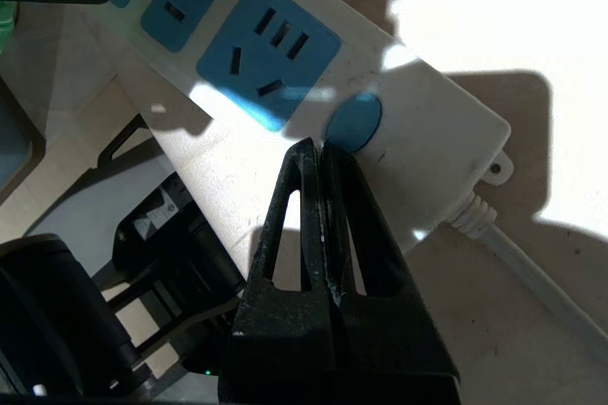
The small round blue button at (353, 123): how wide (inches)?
roughly 0.5 inches
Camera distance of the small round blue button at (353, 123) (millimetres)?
roughly 129 millimetres
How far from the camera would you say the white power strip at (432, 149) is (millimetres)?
roughly 123 millimetres
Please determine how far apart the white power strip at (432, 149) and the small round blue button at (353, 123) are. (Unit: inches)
roughly 0.9 inches
